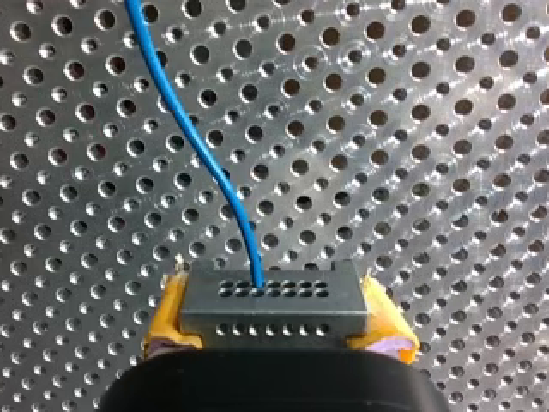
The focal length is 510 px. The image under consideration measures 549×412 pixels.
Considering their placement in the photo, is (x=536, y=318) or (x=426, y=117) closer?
(x=426, y=117)

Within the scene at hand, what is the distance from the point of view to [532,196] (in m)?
0.267

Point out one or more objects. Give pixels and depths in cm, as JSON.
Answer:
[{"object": "connector", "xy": [273, 297], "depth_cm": 11.7}]

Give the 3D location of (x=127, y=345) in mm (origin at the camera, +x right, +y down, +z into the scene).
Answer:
(-87, 83, 305)

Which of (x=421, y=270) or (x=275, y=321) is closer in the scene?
(x=275, y=321)

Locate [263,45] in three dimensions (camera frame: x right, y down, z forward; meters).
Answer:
(-0.005, -0.074, 0.240)

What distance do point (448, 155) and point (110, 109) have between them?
16.8cm

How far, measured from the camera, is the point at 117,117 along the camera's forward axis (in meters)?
0.253

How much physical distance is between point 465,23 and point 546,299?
159 mm

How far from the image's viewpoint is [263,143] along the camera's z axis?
25.8 cm

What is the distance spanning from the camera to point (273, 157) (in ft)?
0.855

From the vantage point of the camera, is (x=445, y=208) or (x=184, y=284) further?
(x=445, y=208)

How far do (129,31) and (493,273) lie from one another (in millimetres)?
224

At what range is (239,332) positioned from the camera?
116 millimetres

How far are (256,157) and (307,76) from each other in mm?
46

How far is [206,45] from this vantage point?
240 millimetres

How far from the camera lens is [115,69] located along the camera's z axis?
0.813 feet

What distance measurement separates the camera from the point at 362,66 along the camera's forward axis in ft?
0.799
